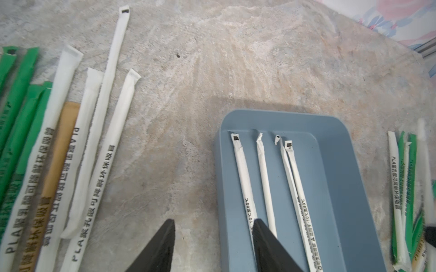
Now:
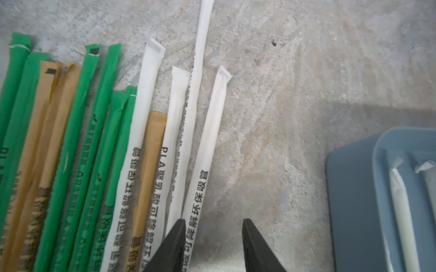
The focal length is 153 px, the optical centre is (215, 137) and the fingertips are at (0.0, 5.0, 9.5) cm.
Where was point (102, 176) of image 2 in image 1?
[13, 150]
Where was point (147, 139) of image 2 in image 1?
[61, 122]
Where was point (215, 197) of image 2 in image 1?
[122, 166]
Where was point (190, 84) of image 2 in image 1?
[103, 81]
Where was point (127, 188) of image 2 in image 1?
[37, 158]
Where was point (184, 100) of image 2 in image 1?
[97, 94]
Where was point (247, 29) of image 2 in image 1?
[157, 44]
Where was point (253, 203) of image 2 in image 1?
[155, 169]
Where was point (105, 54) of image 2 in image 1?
[23, 55]
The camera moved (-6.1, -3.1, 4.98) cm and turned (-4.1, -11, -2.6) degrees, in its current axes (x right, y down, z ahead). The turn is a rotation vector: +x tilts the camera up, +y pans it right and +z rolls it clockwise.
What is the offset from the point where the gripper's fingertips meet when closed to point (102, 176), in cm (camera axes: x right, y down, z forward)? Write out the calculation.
In image 1: (13, 150)
Lens distortion: small
Corrected for the turn = (13, 150) rotated by (4.1, 11, 2.6) degrees = (78, 131)
Parallax in y = 131 - 176 = -45 px
Pixels from centre = 131 - 137 = -6 px
Depth = (focal length * move down - pixels from centre * move ahead) / parallax = (153 * (-3.1) - (-6) * 4.98) / (-45) = (-474.3 - (-29.88)) / (-45) = -444.42 / (-45) = 9.9 cm
Right of the camera ~ -7.3 cm
Down from the camera ~ 2.3 cm
Offset = (right, down, depth) - fingertips = (-7.3, 2.3, 9.9) - (0.0, 5.0, 9.5) = (-7.3, -2.7, 0.4) cm
Between the fingers? no
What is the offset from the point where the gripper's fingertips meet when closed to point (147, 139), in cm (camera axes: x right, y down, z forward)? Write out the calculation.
In image 1: (61, 122)
Lens distortion: small
Corrected for the turn = (61, 122) rotated by (4.1, 11, 2.6) degrees = (111, 108)
Parallax in x = 111 - 147 = -36 px
Pixels from centre = 111 - 215 = -104 px
Depth = (focal length * move right - pixels from centre * move ahead) / parallax = (153 * (-6.1) - (-104) * 4.98) / (-36) = (-933.3 - (-517.92)) / (-36) = -415.38 / (-36) = 11.5 cm
Right of the camera = (x - centre x) * depth / focal length = (147 - 215) * 11.5 / 153 = -5.1 cm
Down from the camera = (y - centre y) * depth / focal length = (139 - 137) * 11.5 / 153 = 0.2 cm
Offset = (right, down, depth) - fingertips = (-5.1, 0.2, 11.5) - (0.0, 5.0, 9.5) = (-5.1, -4.8, 2.0) cm
Between the fingers? no
